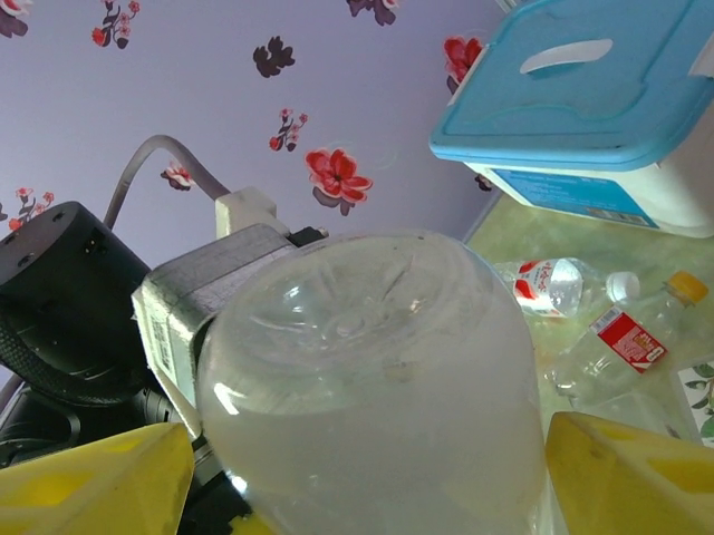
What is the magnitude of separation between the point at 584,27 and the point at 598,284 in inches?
10.93

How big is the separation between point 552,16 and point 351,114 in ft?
0.96

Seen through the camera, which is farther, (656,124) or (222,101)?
(222,101)

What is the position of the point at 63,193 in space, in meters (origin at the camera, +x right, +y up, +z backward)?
(-0.392, 0.099, -0.568)

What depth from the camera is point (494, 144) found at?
18.51 inches

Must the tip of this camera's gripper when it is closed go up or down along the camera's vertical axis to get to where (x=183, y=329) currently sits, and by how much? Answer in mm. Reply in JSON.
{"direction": "up", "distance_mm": 22}

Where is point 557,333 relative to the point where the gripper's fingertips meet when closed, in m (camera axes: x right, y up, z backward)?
(0.230, -0.040, -0.415)

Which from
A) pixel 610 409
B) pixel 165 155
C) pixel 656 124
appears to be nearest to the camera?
pixel 656 124

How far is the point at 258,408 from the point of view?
7.7 cm

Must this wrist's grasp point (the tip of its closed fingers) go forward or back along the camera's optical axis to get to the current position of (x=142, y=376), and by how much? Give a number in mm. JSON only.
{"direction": "forward", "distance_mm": 102}

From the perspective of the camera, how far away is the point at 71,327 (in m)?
0.18

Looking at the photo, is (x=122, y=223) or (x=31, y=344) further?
(x=122, y=223)

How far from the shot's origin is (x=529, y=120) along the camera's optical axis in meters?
0.44

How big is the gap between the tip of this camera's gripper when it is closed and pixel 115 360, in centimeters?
14.5

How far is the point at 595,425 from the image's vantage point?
8.2 centimetres

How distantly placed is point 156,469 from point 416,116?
687 millimetres

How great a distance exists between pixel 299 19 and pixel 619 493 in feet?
2.16

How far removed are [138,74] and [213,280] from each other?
0.57m

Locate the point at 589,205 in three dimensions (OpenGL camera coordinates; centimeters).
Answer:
(26.4, 7.2, -49.6)

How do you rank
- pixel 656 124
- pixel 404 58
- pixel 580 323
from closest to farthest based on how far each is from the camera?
pixel 656 124, pixel 580 323, pixel 404 58

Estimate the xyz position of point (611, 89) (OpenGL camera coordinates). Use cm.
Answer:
(22.0, 15.6, -37.6)

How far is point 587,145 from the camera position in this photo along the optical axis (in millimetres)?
363

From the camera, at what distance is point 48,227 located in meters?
0.18

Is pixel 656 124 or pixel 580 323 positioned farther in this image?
pixel 580 323

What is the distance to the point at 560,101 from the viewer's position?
420 mm

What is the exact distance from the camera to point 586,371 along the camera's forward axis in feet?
1.34

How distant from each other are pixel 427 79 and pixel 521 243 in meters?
0.29
